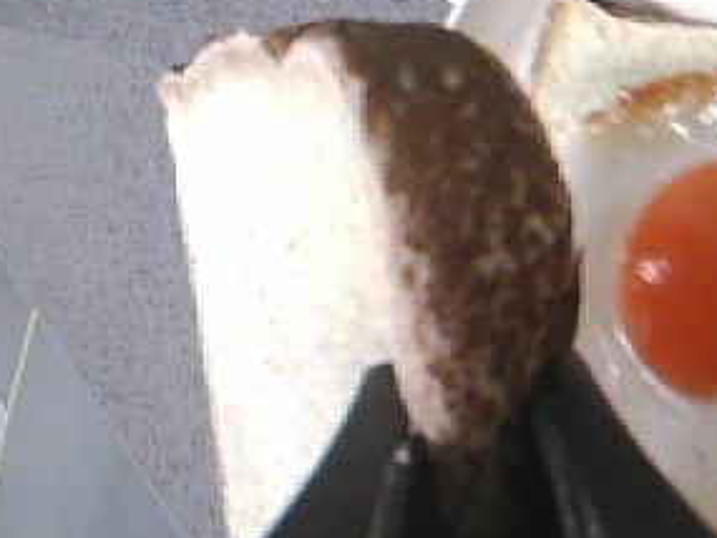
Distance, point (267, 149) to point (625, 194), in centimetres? 12.1 centimetres
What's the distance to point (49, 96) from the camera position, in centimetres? 77.7 centimetres
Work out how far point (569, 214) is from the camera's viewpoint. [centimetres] 11.0 centimetres
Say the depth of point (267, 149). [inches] 5.3 inches
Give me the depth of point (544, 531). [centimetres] 8.4 centimetres
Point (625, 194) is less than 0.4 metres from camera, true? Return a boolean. true
